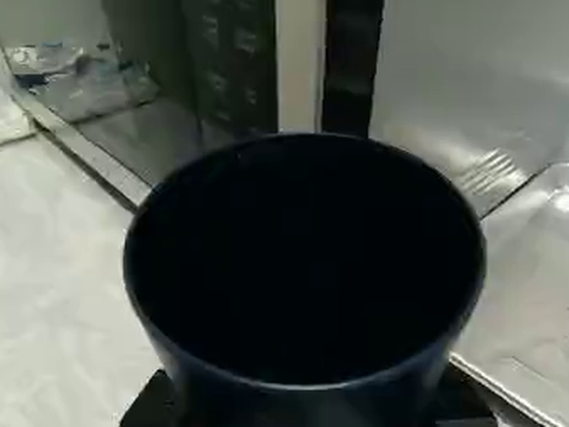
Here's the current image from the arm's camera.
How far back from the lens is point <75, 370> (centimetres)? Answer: 25.4 centimetres.
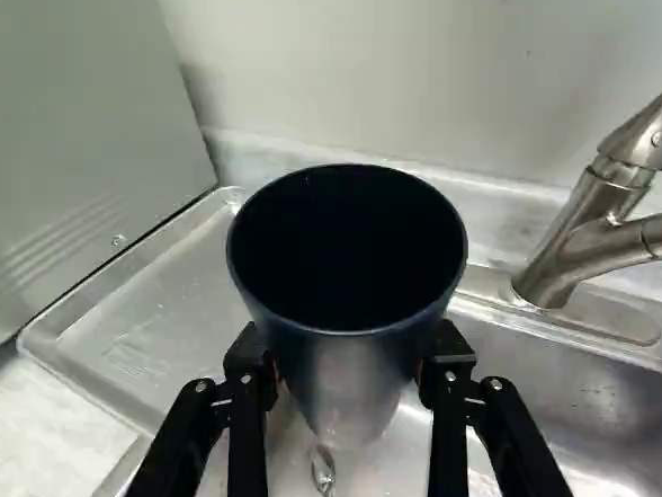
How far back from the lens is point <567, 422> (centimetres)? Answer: 30.1 centimetres.
